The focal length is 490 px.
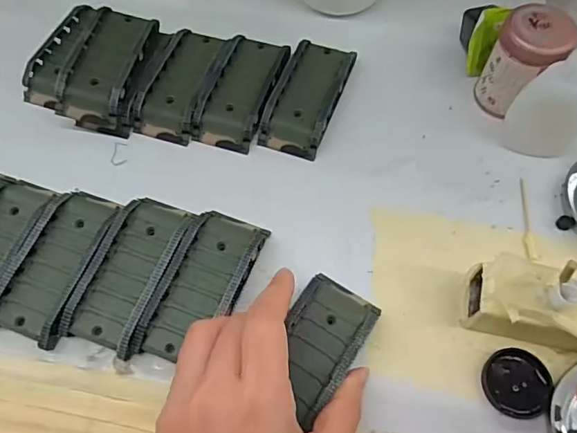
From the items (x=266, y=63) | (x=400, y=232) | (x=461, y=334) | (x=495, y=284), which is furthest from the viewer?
(x=266, y=63)

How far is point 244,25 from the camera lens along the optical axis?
391mm

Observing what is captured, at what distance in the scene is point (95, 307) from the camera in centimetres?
28.5

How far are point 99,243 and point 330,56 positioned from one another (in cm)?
21.4

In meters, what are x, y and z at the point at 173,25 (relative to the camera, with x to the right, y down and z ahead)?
(-0.091, -0.153, 0.389)

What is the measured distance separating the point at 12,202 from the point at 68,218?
40 millimetres

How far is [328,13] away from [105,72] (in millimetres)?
185

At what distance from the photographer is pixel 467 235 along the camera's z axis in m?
0.313

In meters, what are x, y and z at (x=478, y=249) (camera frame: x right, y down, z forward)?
(0.119, 0.021, 0.307)

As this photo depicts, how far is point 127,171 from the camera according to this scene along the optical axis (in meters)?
0.339

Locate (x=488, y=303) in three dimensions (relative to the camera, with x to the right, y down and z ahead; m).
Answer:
(0.106, 0.046, 0.258)

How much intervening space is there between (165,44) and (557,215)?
11.97 inches

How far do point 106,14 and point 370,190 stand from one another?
0.786 feet

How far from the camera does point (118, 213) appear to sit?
306mm

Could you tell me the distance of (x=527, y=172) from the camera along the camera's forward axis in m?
0.332

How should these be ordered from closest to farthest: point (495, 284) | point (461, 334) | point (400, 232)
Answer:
point (495, 284) < point (461, 334) < point (400, 232)

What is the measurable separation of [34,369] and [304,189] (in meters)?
0.195

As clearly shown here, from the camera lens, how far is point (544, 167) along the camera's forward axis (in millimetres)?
331

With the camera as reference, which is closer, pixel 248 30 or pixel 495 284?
pixel 495 284

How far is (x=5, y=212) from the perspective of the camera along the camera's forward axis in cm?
31.3

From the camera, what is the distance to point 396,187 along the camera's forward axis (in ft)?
1.081

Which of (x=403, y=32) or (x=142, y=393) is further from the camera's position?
(x=403, y=32)

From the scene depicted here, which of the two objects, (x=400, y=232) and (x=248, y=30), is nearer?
(x=400, y=232)
